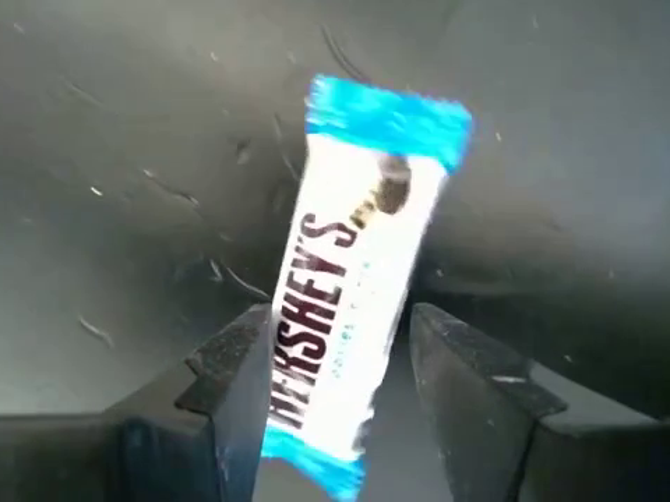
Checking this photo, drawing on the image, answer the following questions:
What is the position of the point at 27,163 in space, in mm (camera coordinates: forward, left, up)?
(105, 76, 21)

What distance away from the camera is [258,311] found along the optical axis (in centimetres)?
9.6

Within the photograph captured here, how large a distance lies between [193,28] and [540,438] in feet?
0.347

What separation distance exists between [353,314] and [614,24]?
8.9cm

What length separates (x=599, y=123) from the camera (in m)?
0.110

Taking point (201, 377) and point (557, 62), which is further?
point (557, 62)

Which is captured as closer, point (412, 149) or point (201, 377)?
point (201, 377)

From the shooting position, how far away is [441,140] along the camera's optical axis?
0.094 m

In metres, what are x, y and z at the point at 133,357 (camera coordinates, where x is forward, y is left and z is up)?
(0.114, 0.052, -0.028)

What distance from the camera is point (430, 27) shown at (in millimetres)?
105

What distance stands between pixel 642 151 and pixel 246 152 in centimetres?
9.4

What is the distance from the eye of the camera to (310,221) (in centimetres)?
9.8

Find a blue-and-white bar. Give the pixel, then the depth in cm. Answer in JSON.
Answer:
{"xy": [353, 279], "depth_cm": 10.0}

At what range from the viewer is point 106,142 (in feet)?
0.346

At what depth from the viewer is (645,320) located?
0.118 m

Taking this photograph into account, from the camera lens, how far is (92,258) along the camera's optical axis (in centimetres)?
10.9

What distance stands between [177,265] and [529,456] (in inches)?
3.33
